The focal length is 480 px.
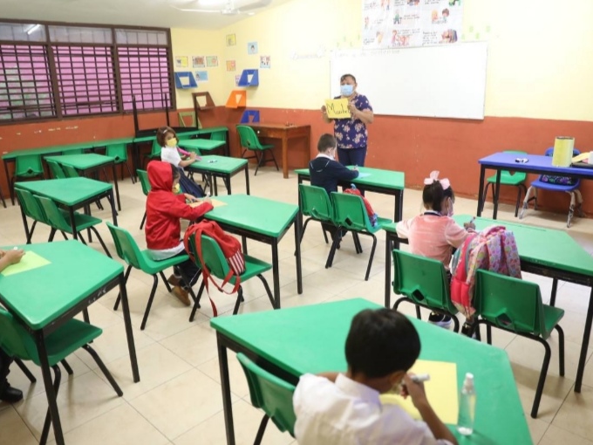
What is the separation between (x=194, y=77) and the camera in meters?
8.72

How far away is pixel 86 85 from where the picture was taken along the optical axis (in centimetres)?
754

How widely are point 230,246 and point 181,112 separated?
6312mm

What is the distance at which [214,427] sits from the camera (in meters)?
2.28

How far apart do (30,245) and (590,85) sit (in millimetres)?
5330

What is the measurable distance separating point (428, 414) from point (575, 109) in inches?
199

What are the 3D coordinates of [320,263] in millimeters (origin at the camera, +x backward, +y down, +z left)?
(-4247, 360, -214)

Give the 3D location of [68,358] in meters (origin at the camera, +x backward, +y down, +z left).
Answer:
(-2.91, 0.81, 1.37)

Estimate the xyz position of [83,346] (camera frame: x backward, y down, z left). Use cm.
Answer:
(-237, 61, 104)

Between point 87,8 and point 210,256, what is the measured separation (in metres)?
5.33

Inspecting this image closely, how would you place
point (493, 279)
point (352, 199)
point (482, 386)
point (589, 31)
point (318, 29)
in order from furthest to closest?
1. point (318, 29)
2. point (589, 31)
3. point (352, 199)
4. point (493, 279)
5. point (482, 386)

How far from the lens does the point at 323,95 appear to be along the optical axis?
7.56 metres

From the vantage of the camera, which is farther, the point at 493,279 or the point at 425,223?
the point at 425,223

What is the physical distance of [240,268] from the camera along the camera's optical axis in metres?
3.01

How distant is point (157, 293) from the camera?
12.2 feet

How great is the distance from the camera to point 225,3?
7148mm

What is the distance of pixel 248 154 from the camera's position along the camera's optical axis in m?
8.97

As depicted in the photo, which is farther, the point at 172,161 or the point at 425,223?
the point at 172,161

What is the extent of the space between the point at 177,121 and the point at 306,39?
2754 mm

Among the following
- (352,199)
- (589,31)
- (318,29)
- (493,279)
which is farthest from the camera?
(318,29)

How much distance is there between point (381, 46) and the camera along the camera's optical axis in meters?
6.54

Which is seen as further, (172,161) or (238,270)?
(172,161)

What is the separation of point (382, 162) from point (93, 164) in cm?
388
